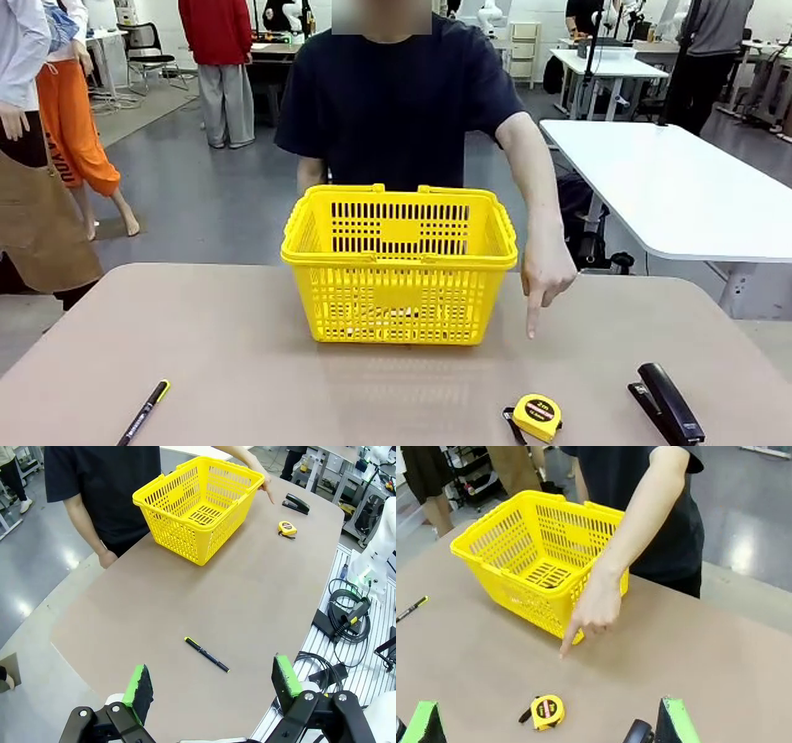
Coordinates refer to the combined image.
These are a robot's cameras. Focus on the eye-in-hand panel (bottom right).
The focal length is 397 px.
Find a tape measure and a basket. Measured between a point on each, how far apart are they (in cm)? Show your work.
Tape measure: at (545, 713), depth: about 68.3 cm
Basket: at (513, 576), depth: about 72.1 cm
Offset in the image plane: about 24.9 cm
Depth offset = 72.1 - 68.3 = 3.8 cm
Distance = sqrt(offset in the image plane^2 + depth offset^2) = sqrt(24.9^2 + 3.8^2) = 25.2 cm
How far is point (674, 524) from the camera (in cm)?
90.6
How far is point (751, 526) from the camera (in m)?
2.327
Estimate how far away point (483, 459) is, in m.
3.336
